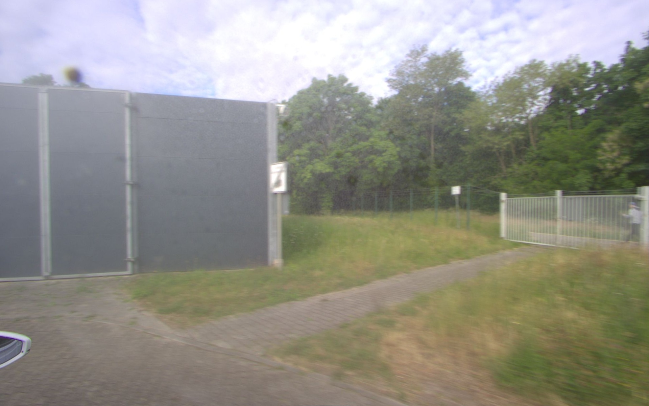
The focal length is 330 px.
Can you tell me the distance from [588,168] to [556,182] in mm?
2031

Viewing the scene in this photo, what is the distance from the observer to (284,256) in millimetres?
8690

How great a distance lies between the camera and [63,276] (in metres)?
6.68

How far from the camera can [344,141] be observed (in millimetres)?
31774

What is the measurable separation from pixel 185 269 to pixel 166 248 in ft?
1.95

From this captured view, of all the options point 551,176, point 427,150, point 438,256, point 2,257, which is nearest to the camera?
point 2,257

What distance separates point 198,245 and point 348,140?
25.8 metres

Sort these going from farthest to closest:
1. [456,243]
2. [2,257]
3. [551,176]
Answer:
[551,176], [456,243], [2,257]

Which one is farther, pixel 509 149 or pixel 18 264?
pixel 509 149

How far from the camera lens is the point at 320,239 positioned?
1018cm

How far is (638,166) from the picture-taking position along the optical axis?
1805 centimetres

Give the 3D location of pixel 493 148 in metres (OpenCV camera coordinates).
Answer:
(15.49, -5.39, 30.50)

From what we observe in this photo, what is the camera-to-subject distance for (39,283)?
21.1ft

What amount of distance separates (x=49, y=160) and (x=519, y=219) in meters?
15.1

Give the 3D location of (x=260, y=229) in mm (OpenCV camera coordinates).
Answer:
(-1492, 453, 7662)

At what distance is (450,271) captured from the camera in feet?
25.3

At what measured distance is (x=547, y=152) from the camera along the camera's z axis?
25.1m

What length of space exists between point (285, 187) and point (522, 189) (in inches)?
932

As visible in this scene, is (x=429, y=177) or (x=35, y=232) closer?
(x=35, y=232)

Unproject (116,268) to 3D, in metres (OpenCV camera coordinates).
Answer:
(-4.33, 1.19, 6.88)

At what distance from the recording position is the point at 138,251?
7.10m

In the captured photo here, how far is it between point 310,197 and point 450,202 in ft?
59.8
